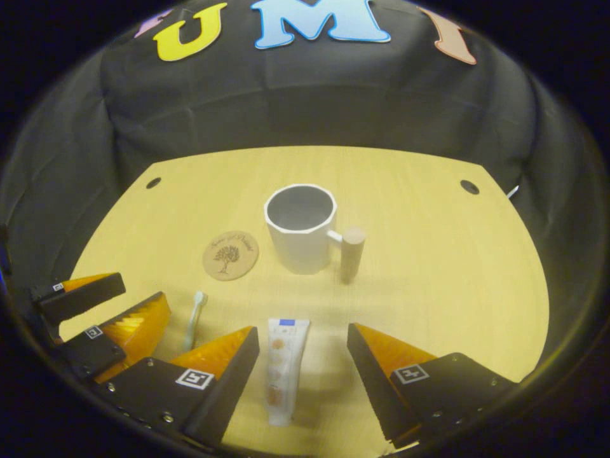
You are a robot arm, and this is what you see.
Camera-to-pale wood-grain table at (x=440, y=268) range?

approx. 261 millimetres

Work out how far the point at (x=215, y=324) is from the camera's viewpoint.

approx. 233 millimetres

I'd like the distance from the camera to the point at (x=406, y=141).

approx. 478 millimetres

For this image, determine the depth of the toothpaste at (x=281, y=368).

approx. 187 millimetres

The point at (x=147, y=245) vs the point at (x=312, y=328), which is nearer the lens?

the point at (x=312, y=328)

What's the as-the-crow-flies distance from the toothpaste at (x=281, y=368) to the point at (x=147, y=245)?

approx. 365 millimetres

